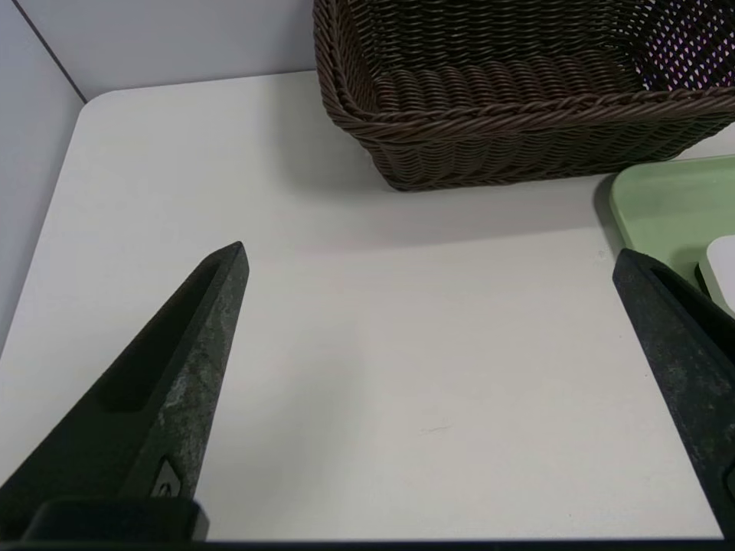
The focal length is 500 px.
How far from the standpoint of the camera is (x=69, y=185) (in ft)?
1.36

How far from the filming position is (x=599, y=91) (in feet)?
1.33

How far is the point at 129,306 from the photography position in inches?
13.66

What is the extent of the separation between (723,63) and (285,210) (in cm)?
33.0

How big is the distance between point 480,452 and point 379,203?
192 mm

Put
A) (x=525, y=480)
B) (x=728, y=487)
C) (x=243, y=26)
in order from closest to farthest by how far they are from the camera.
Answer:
1. (x=728, y=487)
2. (x=525, y=480)
3. (x=243, y=26)

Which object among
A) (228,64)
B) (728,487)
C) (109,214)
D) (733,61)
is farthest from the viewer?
(228,64)

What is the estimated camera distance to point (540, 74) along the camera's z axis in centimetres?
42.1

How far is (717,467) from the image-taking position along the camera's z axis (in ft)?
0.27

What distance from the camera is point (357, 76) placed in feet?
1.22

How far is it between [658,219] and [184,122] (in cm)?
39.5

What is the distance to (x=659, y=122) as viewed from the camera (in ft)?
0.95

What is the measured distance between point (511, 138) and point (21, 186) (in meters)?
0.36

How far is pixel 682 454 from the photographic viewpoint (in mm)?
265

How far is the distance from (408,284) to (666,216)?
0.19m

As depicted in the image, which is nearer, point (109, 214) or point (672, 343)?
point (672, 343)

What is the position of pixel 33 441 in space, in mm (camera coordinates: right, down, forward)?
(-200, 99, 302)

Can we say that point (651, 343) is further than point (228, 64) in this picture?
No

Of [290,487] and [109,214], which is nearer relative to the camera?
[290,487]

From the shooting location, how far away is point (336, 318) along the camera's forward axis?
32.8 cm

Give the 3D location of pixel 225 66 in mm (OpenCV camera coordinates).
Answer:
(-130, -192, 460)

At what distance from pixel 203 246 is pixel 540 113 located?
0.813 ft

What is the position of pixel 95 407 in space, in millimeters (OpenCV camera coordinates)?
(-40, 20, 75)
